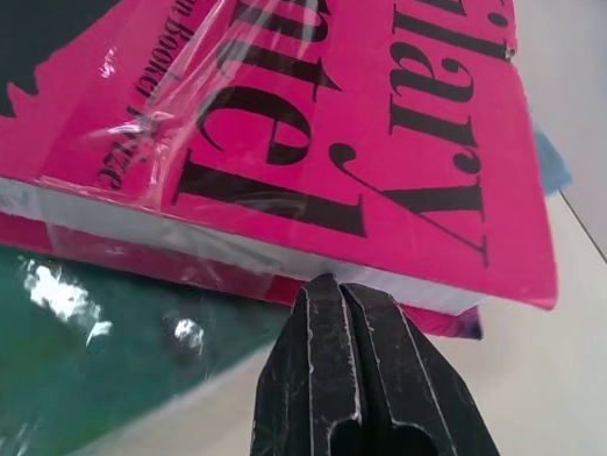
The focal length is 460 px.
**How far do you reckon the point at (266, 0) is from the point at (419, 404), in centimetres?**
11.0 cm

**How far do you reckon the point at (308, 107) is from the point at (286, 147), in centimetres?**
1.4 cm

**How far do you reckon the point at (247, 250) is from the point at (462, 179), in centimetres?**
5.5 cm

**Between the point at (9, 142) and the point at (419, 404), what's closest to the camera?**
the point at (419, 404)

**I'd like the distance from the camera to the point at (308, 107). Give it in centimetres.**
11.2 cm

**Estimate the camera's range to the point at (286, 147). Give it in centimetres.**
10.5 cm

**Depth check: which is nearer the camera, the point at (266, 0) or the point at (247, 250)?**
the point at (247, 250)

